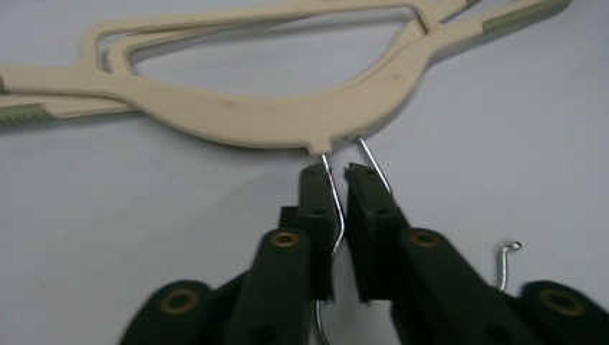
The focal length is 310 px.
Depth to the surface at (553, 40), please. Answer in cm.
It's 17.0 cm away.
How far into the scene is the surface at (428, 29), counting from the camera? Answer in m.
Somewhere near 0.152 m.
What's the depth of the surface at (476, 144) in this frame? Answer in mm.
Close to 134 mm.
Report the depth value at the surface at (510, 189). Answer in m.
Looks like 0.126 m.
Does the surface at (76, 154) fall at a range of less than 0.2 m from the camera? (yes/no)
yes
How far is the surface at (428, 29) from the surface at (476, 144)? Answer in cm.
Best guess: 6.2 cm.
